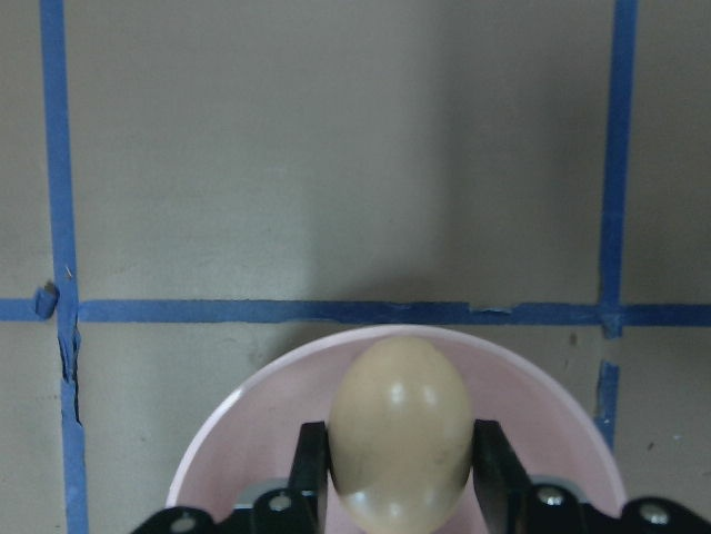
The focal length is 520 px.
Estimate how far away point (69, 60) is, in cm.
21.1
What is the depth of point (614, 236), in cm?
22.3
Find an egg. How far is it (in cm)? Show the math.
Position in the image: (401, 419)
Edges: (328, 435), (471, 435)
Apparent span = 471 - 328 = 143 px
Physical span ≈ 3.9 cm
Depth = focal length * physical span / apparent span = 520 * 3.9 / 143 = 14.2 cm
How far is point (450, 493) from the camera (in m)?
0.135
